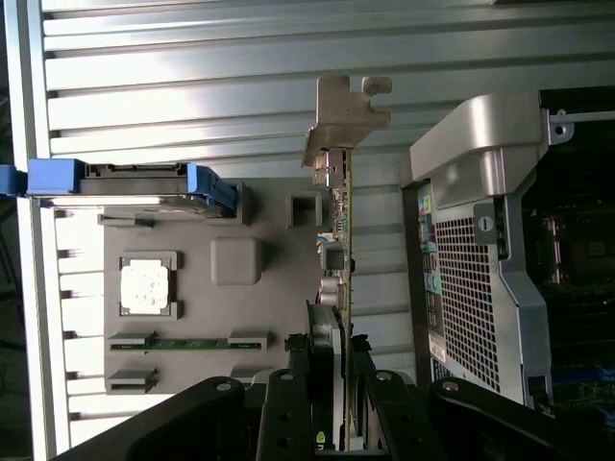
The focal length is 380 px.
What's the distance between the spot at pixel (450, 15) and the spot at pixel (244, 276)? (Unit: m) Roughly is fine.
0.35

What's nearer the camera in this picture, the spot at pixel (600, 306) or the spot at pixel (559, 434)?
spot at pixel (559, 434)

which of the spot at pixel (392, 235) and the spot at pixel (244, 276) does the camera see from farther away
spot at pixel (392, 235)

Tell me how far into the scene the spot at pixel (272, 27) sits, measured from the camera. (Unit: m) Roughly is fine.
0.38

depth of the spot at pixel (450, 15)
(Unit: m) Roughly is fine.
0.38

